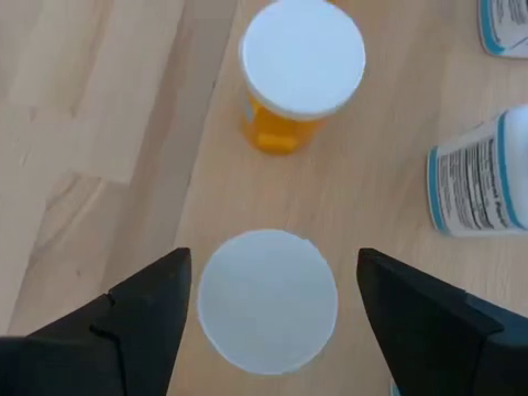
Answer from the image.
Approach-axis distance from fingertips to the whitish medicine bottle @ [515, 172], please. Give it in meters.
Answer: ~0.034 m
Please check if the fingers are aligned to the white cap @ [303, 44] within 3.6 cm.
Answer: no
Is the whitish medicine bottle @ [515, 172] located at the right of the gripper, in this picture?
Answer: yes
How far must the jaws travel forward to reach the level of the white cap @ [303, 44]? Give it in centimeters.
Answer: ~4.7 cm
